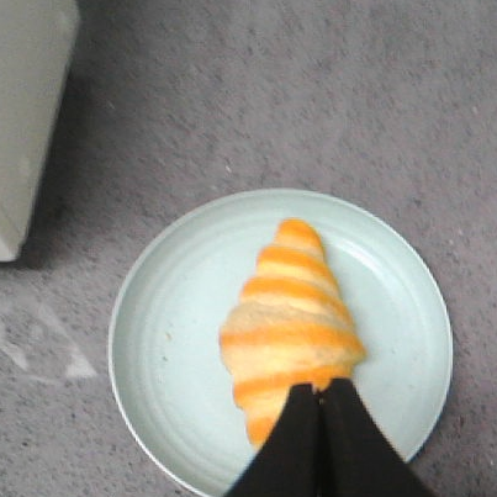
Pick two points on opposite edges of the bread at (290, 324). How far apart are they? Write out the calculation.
Physical size ≈ 7.7 cm
Edge pixels: (220, 353), (343, 304)
Size in the image = √((343 − 220)² + (353 − 304)²) = 132 px
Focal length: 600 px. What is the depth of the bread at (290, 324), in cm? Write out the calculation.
Distance = focal length × physical size ÷ size in the image = 600 × 7.7 ÷ 132 = 35.0 cm
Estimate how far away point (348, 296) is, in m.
0.40
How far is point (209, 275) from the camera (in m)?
0.39
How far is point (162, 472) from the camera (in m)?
0.34
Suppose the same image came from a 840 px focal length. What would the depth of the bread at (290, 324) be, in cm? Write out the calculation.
Distance = focal length × physical size ÷ size in the image = 840 × 7.7 ÷ 132 = 49.0 cm
